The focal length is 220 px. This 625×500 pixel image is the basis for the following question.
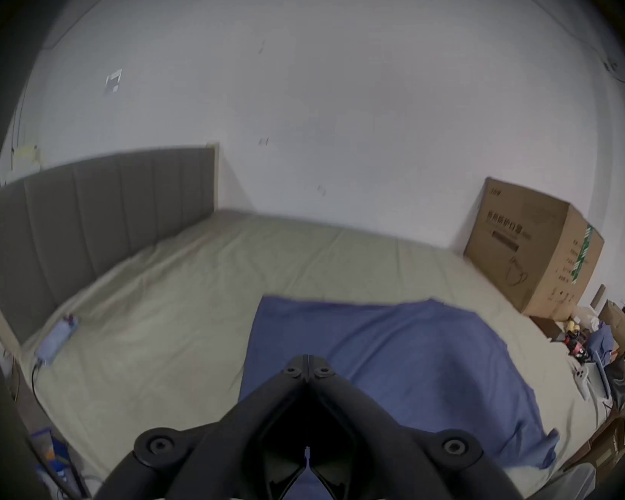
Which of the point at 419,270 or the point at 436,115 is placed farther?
the point at 436,115

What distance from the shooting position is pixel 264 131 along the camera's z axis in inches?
39.64

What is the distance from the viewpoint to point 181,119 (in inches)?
38.88

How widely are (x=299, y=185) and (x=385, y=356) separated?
93.9 centimetres

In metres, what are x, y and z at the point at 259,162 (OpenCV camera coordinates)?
(-0.279, -0.475, 1.078)

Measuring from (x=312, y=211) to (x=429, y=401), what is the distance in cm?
102.0

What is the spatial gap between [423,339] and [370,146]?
920 mm

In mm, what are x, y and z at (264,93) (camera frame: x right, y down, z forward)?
(-243, -823, 920)

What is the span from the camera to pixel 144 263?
53.8 cm

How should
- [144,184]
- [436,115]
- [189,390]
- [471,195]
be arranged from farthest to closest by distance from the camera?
[471,195]
[436,115]
[144,184]
[189,390]

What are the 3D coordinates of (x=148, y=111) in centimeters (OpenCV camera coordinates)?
(-106.6, -93.9, 95.6)

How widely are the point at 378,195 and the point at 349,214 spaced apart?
0.187 m

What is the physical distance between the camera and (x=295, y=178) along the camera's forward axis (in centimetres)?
109.7

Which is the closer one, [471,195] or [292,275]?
[292,275]

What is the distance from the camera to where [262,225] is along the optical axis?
0.966m

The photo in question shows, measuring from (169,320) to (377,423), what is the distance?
0.471 meters

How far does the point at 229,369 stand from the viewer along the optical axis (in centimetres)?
30.9

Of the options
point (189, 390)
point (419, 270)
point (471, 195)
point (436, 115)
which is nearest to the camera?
point (189, 390)

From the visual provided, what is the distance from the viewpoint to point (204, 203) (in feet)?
3.289

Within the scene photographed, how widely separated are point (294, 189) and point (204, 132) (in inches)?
25.18

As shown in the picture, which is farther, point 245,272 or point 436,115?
point 436,115

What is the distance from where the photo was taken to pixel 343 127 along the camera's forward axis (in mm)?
966

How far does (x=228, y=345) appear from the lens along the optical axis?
35.5 cm
